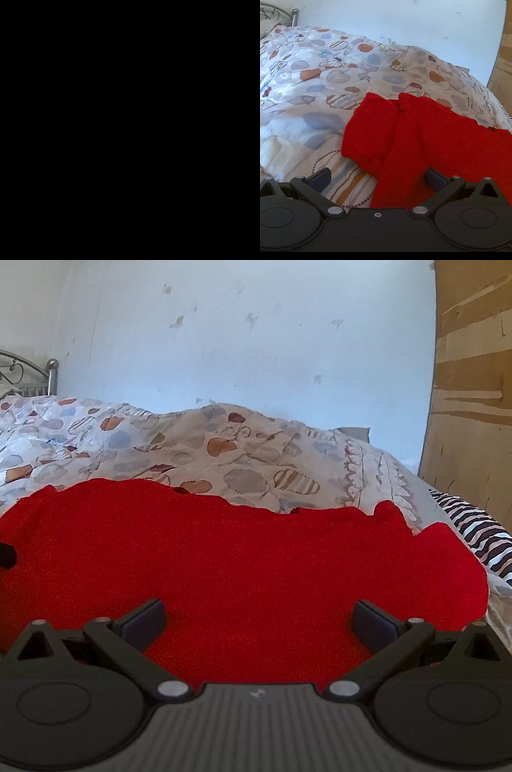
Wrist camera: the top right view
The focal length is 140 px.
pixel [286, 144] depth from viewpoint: 0.171 meters.
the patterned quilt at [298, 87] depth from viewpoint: 0.299 meters.
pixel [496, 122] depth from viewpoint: 0.403 meters.
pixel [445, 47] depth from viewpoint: 1.183 meters.
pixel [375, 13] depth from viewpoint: 1.103 meters.
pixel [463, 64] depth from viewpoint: 1.230 meters.
